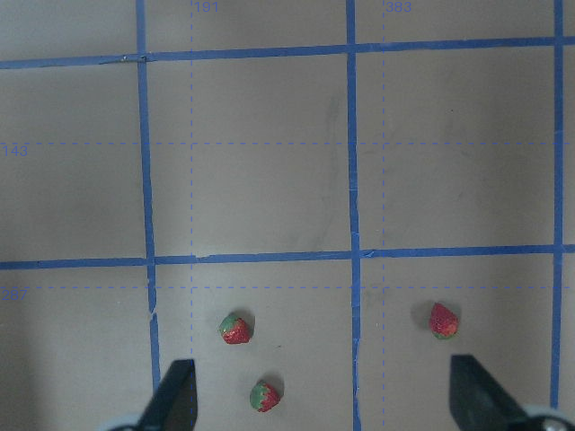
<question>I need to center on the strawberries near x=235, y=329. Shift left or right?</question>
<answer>Left.</answer>
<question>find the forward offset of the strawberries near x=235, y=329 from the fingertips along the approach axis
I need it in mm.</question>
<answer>~302 mm.</answer>
